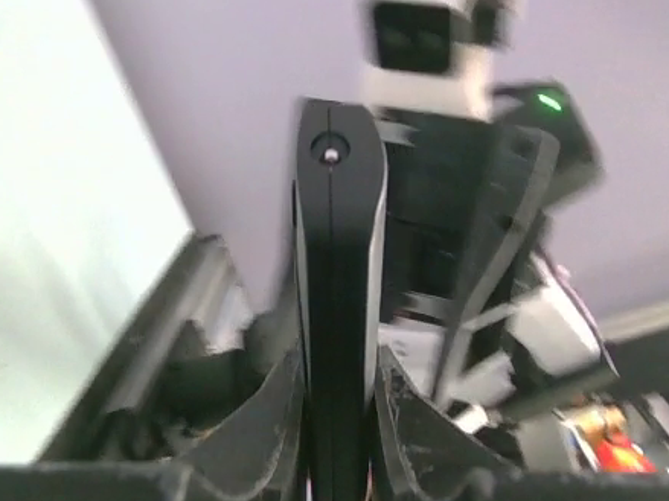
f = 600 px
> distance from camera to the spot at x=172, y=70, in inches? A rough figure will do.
It's about 28 inches away.
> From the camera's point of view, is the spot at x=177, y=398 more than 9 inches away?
yes
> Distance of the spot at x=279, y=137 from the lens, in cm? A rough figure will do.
76 centimeters.
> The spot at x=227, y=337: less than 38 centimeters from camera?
no
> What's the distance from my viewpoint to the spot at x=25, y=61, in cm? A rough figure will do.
Maybe 48 centimeters.
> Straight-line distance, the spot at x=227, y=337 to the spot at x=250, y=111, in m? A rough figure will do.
0.28 meters
